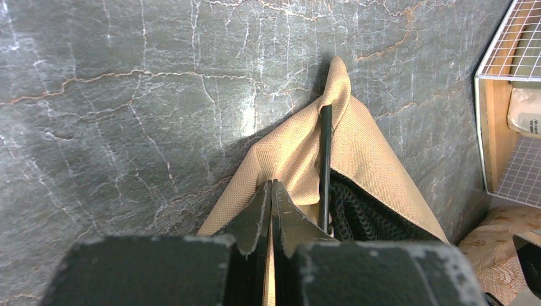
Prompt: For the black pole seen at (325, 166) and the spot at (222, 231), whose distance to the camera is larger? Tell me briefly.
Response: the black pole seen at (325, 166)

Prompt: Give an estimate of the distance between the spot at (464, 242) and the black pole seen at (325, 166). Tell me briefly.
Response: approx 43.0 cm

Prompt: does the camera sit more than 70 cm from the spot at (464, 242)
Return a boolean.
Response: false

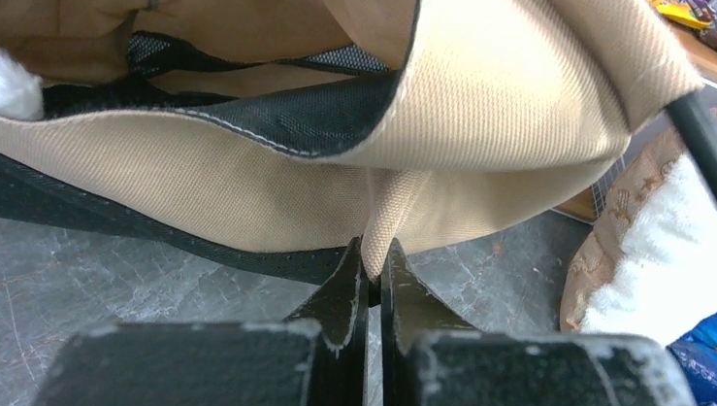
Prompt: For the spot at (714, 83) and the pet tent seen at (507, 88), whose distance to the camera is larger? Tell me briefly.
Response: the spot at (714, 83)

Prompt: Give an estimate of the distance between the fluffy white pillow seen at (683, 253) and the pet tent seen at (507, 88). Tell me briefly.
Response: approx 37.2 cm

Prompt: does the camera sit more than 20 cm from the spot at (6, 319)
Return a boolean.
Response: true

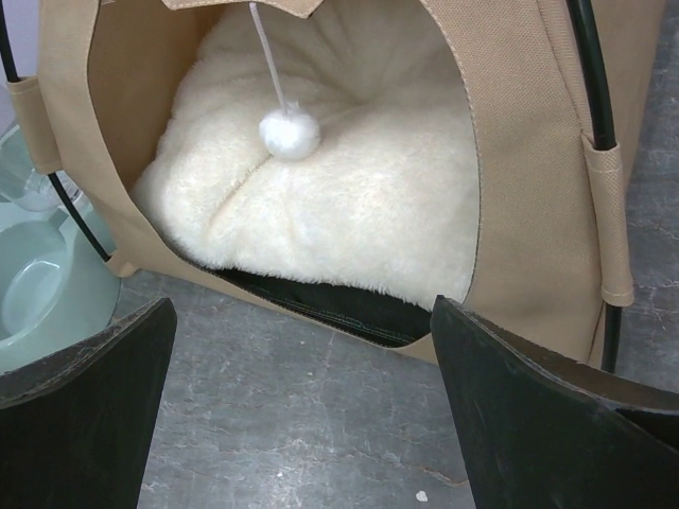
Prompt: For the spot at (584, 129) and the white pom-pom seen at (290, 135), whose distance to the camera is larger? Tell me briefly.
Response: the white pom-pom seen at (290, 135)

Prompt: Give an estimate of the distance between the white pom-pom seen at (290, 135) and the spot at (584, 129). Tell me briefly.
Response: approx 17.3 cm

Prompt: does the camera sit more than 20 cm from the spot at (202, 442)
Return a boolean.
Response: true

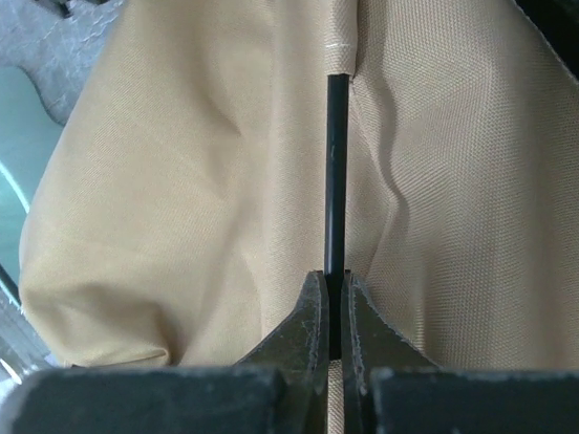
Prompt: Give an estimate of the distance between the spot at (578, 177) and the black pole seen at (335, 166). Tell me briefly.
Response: approx 7.3 cm

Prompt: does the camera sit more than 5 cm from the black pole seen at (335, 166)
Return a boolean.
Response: true

